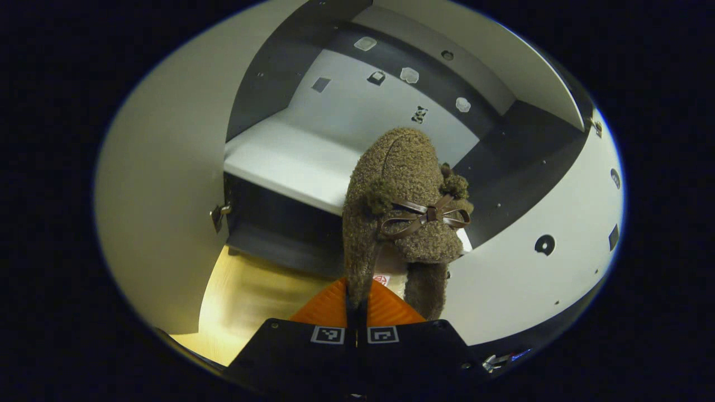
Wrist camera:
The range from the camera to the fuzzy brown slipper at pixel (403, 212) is 0.126 metres.
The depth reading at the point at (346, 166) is 0.312 metres.
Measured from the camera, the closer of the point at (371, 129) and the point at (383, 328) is the point at (383, 328).
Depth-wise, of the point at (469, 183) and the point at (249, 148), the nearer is the point at (249, 148).
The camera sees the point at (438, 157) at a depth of 0.472 metres.
